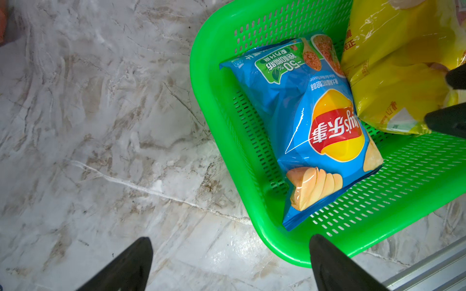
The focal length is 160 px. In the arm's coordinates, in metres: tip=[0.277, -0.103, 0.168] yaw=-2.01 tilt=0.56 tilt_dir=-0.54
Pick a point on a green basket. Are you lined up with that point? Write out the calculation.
Green basket: at (214, 131)
Going straight down, the gripper lands at: (224, 193)
Offset right in the picture ≈ -0.012 m
Offset up in the picture ≈ 0.072 m
Picture right, in the arm's axes = (cos(yaw), sin(yaw)) = (cos(-2.01), sin(-2.01)) = (-0.425, -0.905)
Picture up, in the arm's axes = (-sin(yaw), cos(yaw)) = (0.905, -0.425)
Move = offset right · picture right + offset up · picture up = -0.012 · (-0.425, -0.905) + 0.072 · (0.905, -0.425) = (0.070, -0.020) m
Target = tip + move = (0.277, -0.103) + (0.070, -0.020) = (0.347, -0.123) m
Distance to move = √(0.070² + (-0.020)²) = 0.073 m
Lined up (within 0.02 m)? 0.073 ≥ 0.02, so no
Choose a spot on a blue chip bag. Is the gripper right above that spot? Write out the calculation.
Blue chip bag: at (310, 126)
Going straight down, the gripper lands at: (224, 193)
Offset right in the picture ≈ 0.088 m
Offset up in the picture ≈ 0.079 m
Picture right, in the arm's axes = (cos(yaw), sin(yaw)) = (cos(-2.01), sin(-2.01)) = (-0.425, -0.905)
Picture up, in the arm's axes = (-sin(yaw), cos(yaw)) = (0.905, -0.425)
Move = offset right · picture right + offset up · picture up = 0.088 · (-0.425, -0.905) + 0.079 · (0.905, -0.425) = (0.034, -0.113) m
Target = tip + move = (0.277, -0.103) + (0.034, -0.113) = (0.311, -0.216) m
Distance to move = √(0.034² + (-0.113)²) = 0.118 m
Lined up (within 0.02 m)? 0.118 ≥ 0.02, so no
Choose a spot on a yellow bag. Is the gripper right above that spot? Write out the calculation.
Yellow bag: at (394, 76)
Going straight down, the gripper lands at: (224, 193)
Offset right in the picture ≈ 0.171 m
Offset up in the picture ≈ 0.126 m
Picture right, in the arm's axes = (cos(yaw), sin(yaw)) = (cos(-2.01), sin(-2.01)) = (-0.425, -0.905)
Picture up, in the arm's axes = (-sin(yaw), cos(yaw)) = (0.905, -0.425)
Move = offset right · picture right + offset up · picture up = 0.171 · (-0.425, -0.905) + 0.126 · (0.905, -0.425) = (0.041, -0.208) m
Target = tip + move = (0.277, -0.103) + (0.041, -0.208) = (0.318, -0.311) m
Distance to move = √(0.041² + (-0.208)²) = 0.212 m
Lined up (within 0.02 m)? 0.212 ≥ 0.02, so no
